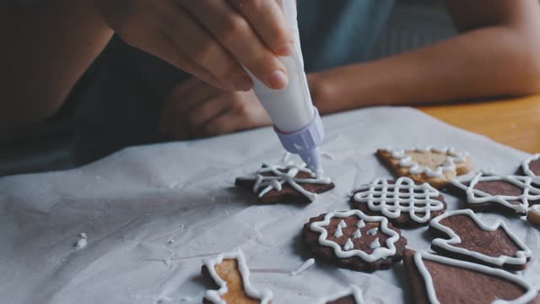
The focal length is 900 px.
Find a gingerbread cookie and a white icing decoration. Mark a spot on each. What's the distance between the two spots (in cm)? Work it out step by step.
Gingerbread cookie: at (354, 240), depth ≈ 57.9 cm
White icing decoration: at (484, 227), depth ≈ 58.7 cm
Difference in the image plane ≈ 8.6 cm
Depth difference = 58.7 − 57.9 = 0.8 cm
Straight-line distance = √(difference in the image plane² + depth difference²) = √(8.6² + 0.8²) = 8.6 cm
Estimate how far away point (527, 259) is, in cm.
55.6
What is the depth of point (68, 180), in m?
0.695
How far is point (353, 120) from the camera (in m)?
0.796
